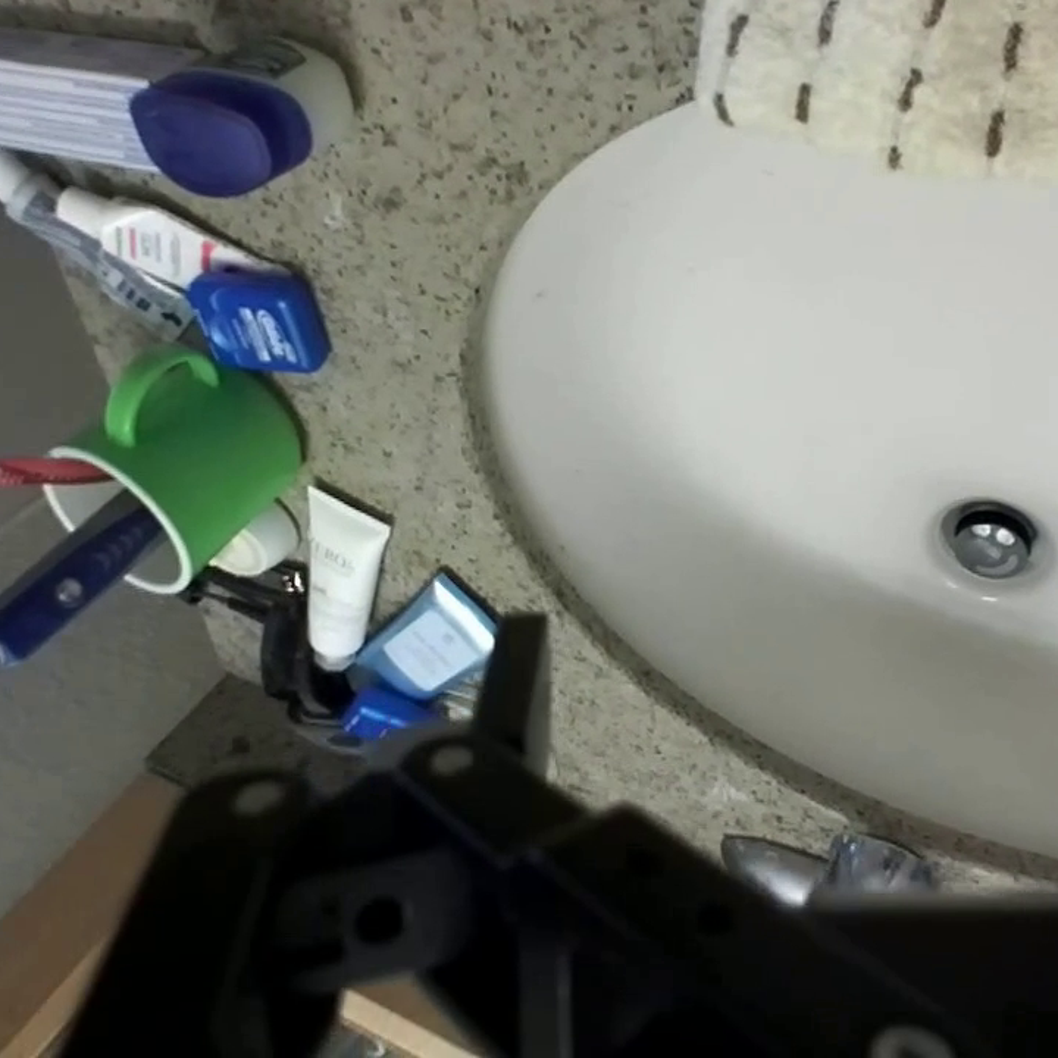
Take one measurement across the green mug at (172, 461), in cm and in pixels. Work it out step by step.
True size ≈ 8.0 cm
Edge pixels: (107, 403), (243, 526)
Size in the image = √((243 − 107)² + (526 − 403)²) = 183 px
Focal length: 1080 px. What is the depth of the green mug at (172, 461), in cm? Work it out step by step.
Distance from the camera = focal length × true size / size in the image = 1080 × 8.0 / 183 = 47.2 cm
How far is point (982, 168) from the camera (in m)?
0.257
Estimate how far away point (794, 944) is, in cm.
8.0
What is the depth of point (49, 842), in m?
0.692
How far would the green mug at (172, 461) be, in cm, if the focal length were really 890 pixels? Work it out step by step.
Distance from the camera = focal length × true size / size in the image = 890 × 8.0 / 183 = 38.9 cm
